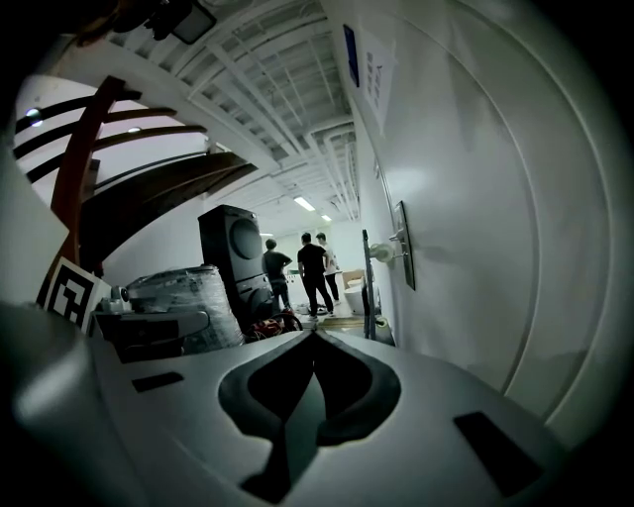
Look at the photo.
Question: Find the depth of the spot at (397, 279). (in metres) Just the number.
Answer: 0.90

Question: Pick the nearer of the spot at (297, 161) and the spot at (213, 194).
Answer: spot at (297, 161)

Question: How far is the spot at (288, 327) from where the picture was taken? (in metres) Just the number.
Answer: 1.57

